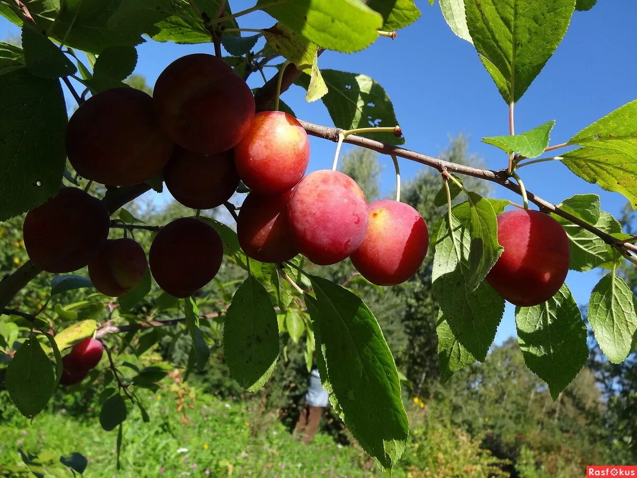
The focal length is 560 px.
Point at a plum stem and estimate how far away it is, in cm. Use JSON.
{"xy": [280, 83], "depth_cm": 18.8}
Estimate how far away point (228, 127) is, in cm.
16.8
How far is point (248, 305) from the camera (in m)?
0.24
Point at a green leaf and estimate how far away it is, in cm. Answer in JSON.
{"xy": [361, 370], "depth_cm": 20.8}
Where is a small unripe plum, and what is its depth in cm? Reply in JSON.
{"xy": [117, 139], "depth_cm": 16.8}
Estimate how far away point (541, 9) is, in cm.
19.6
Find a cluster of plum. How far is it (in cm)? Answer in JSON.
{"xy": [80, 360], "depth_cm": 40.7}
